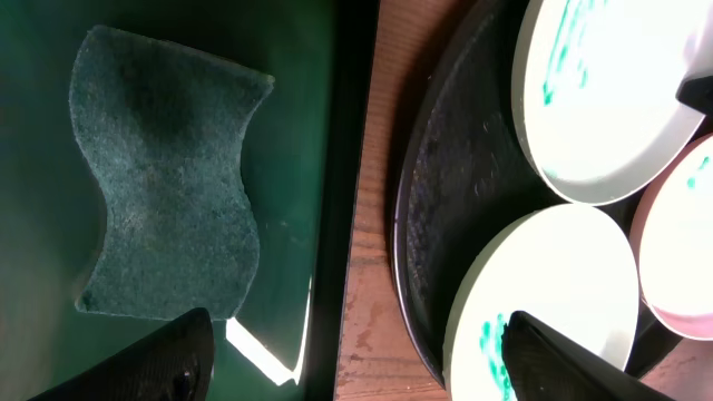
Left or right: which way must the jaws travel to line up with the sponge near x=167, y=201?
Left.

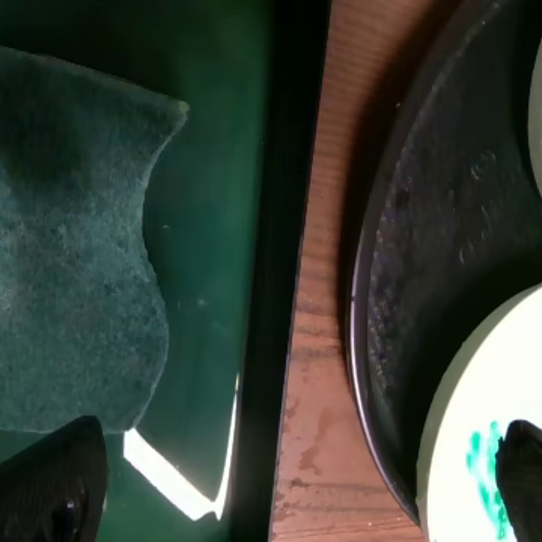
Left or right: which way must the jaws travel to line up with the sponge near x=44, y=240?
Left.

